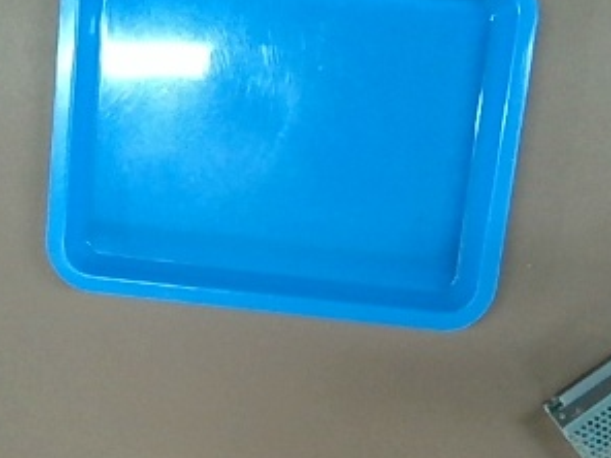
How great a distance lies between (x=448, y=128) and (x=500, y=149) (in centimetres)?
4.4

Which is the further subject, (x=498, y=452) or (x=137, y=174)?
(x=498, y=452)

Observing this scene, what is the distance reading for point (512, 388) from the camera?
63.1cm

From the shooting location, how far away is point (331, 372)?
626mm

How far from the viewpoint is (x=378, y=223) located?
2.001ft

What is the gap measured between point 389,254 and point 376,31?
0.165m

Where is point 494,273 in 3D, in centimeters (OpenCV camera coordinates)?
(13.7, 3.3, 58.8)

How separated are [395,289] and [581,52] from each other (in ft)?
0.726

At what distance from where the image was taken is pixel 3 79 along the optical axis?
592 mm

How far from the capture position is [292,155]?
0.602 metres

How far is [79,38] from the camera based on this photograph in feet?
1.848

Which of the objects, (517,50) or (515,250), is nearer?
(517,50)

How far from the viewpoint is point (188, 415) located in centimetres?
62.7

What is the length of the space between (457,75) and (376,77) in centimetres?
5.9

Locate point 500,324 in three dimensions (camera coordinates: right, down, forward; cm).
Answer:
(15.1, 7.5, 62.5)

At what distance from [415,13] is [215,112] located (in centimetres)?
16.2

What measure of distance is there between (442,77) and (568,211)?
0.460 ft

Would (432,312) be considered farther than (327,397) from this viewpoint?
No

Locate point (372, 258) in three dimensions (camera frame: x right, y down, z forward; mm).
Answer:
(51, 23, 613)

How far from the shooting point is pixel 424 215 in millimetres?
610

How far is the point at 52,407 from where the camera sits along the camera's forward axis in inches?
24.51
